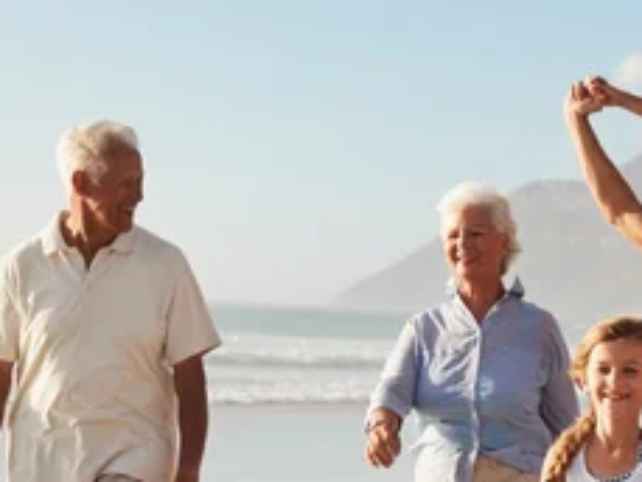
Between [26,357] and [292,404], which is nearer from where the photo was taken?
[26,357]

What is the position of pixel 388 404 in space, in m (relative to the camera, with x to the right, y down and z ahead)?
(0.21, 0.51, 5.96)

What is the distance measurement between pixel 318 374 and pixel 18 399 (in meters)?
31.3

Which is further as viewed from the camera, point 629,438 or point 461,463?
point 461,463

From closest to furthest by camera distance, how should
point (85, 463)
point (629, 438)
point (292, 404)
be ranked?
point (629, 438)
point (85, 463)
point (292, 404)

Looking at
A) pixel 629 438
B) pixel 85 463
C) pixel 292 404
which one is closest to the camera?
pixel 629 438

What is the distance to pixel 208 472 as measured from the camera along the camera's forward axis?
1588 centimetres

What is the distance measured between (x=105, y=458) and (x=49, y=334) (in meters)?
0.39

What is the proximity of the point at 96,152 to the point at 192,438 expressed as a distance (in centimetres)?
88

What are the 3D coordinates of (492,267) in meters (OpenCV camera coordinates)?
(0.53, 0.08, 6.00)

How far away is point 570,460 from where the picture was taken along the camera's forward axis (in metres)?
4.82

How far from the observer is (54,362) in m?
5.66

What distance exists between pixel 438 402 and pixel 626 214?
88 cm

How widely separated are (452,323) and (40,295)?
4.20 ft

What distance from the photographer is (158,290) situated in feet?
18.7

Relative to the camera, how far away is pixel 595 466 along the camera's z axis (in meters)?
4.79

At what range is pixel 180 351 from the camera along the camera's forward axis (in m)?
5.69

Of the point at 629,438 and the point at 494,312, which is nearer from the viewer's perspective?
the point at 629,438

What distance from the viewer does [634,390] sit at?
4.70 m

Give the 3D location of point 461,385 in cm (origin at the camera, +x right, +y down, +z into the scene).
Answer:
(44, 45, 601)

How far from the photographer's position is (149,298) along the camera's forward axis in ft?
18.6

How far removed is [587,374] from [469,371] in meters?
1.19

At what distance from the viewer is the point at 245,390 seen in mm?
29964
